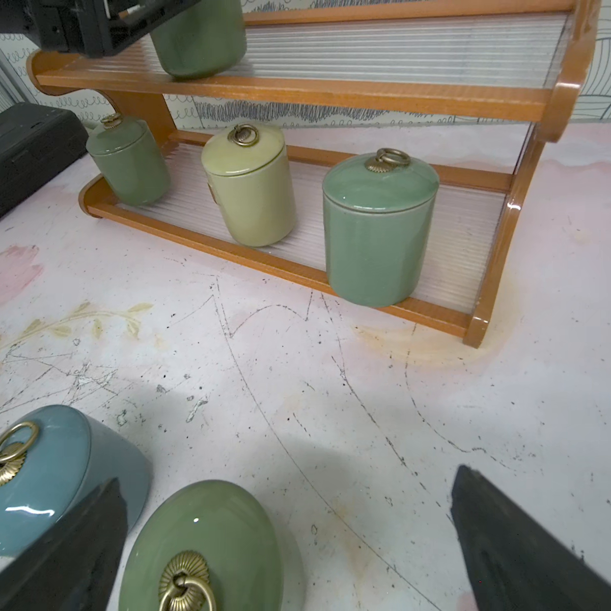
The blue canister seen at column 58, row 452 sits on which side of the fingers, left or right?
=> left
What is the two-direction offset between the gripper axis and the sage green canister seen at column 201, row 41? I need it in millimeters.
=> left: 66 and up: 134
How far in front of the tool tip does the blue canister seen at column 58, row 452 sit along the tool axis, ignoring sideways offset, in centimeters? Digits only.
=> 7.2
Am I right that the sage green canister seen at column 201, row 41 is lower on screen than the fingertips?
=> no
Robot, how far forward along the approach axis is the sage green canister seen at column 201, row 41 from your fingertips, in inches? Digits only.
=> 9.6
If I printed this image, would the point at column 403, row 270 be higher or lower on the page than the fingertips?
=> higher
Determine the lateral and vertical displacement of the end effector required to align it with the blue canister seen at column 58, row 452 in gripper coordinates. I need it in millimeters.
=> left: 129 and down: 70
